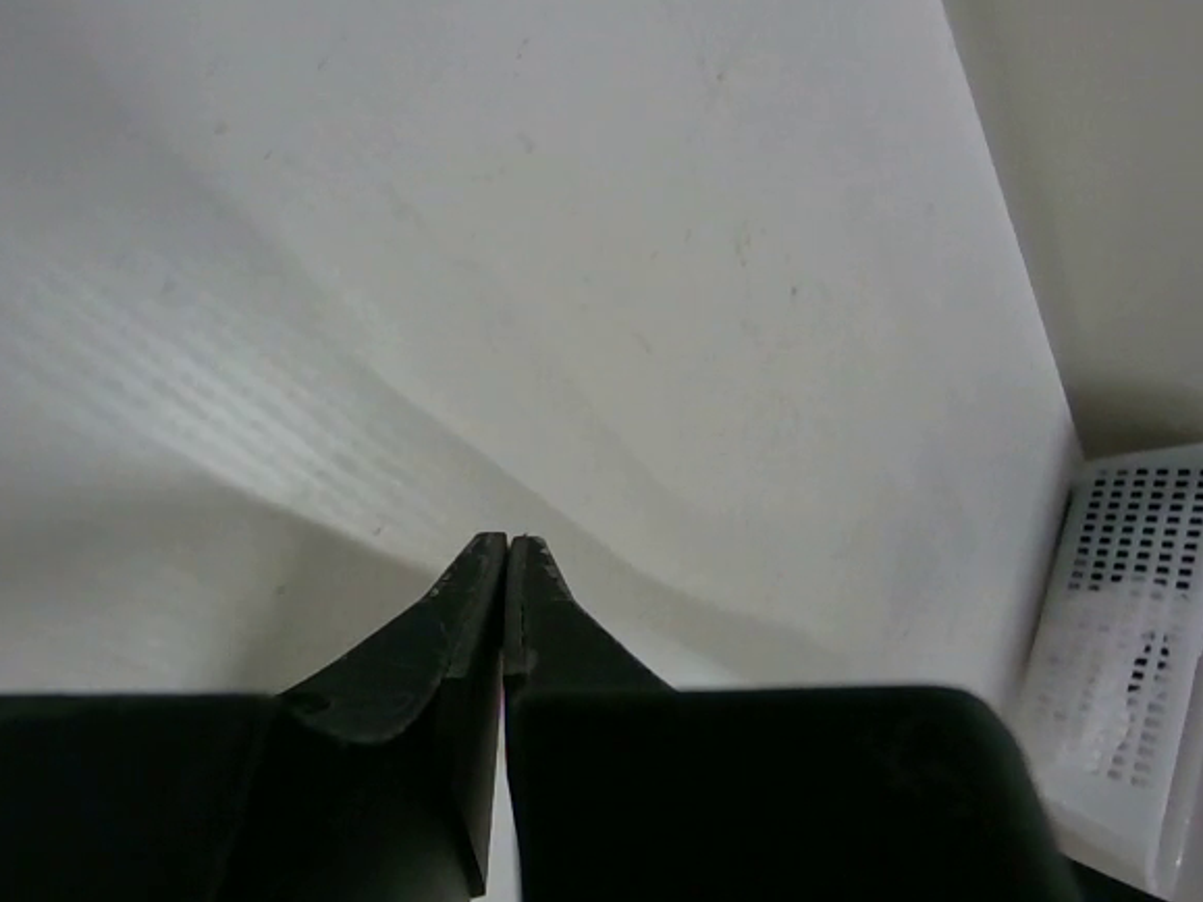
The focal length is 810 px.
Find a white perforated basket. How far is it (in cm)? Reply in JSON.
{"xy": [1108, 691], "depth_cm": 58.0}
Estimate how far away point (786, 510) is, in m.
0.35
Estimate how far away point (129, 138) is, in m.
0.15
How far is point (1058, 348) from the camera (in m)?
0.61
